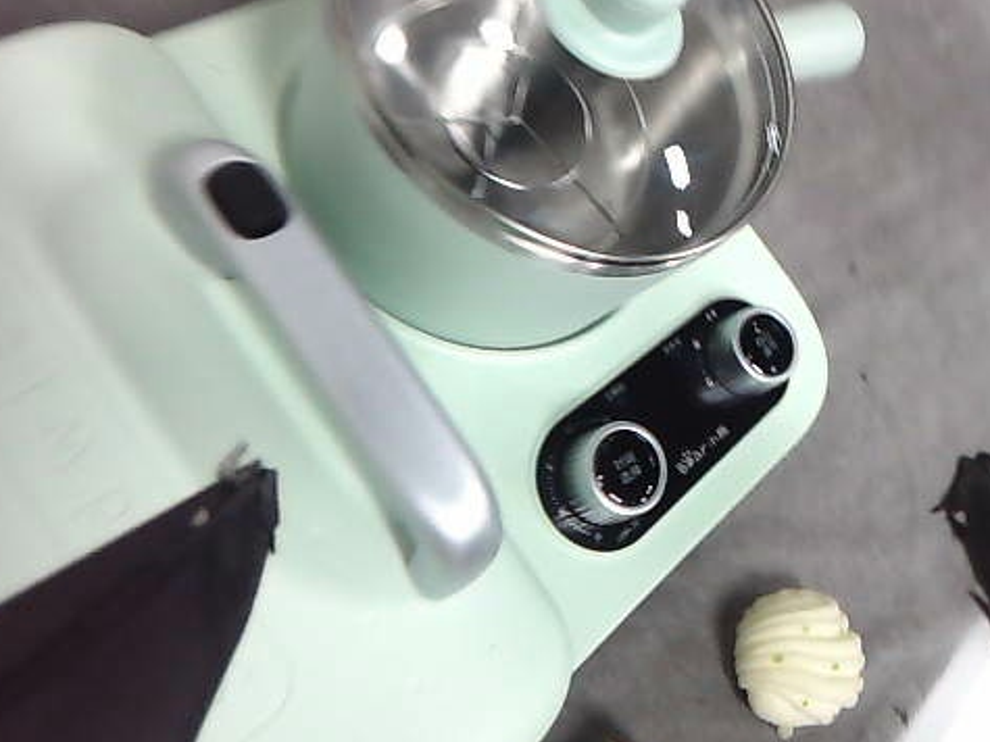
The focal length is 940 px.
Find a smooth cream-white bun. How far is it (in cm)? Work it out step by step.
Position in the image: (799, 651)
Endpoints: (739, 679), (859, 637)
Size in pixels = √((859 − 739)² + (679 − 637)²) = 127 px
Actual size ≈ 5.4 cm
Depth = focal length × actual size ÷ size in pixels = 940 × 5.4 ÷ 127 = 40.0 cm
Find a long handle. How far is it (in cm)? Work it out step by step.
Position in the image: (234, 213)
Endpoints: (194, 145), (479, 571)
Size in pixels = √((479 − 194)² + (571 − 145)²) = 513 px
Actual size ≈ 13.7 cm
Depth = focal length × actual size ÷ size in pixels = 940 × 13.7 ÷ 513 = 25.1 cm
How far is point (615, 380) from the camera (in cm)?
35.9
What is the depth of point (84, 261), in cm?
26.4
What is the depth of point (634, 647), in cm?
38.6
